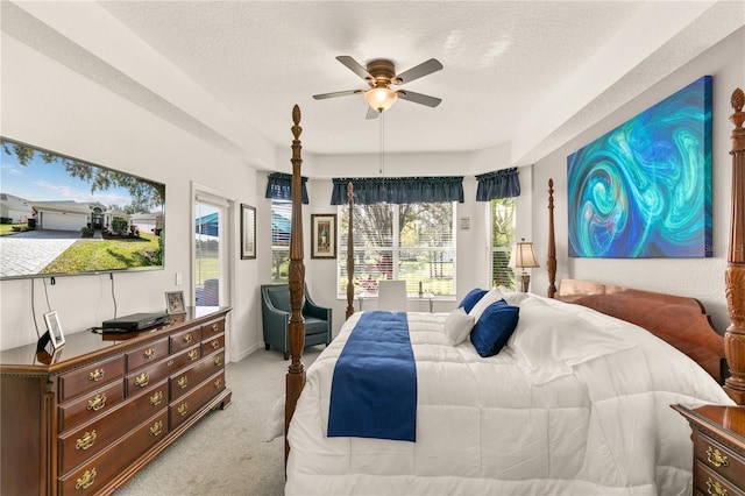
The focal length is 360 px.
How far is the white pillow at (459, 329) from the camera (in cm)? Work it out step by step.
Edges: (458, 308), (458, 345)
Physical span ≈ 25.1 cm
Span in the image = 345 − 308 = 37 px
Depth = focal length × physical span / span in the image = 360 × 25.1 / 37 = 244.2 cm
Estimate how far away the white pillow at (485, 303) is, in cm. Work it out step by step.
Edges: (470, 317), (500, 289)
Physical span ≈ 31.5 cm
Span in the image = √((500 − 470)² + (317 − 289)²) = 41 px
Depth = focal length × physical span / span in the image = 360 × 31.5 / 41 = 276.6 cm
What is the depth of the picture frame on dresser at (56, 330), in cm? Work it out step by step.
Edges: (49, 311), (60, 348)
Physical span ≈ 20.4 cm
Span in the image = √((60 − 49)² + (348 − 311)²) = 39 px
Depth = focal length × physical span / span in the image = 360 × 20.4 / 39 = 188.3 cm
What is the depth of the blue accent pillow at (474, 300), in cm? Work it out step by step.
Edges: (486, 289), (465, 313)
Physical span ≈ 28.0 cm
Span in the image = √((486 − 465)² + (313 − 289)²) = 32 px
Depth = focal length × physical span / span in the image = 360 × 28.0 / 32 = 315.0 cm
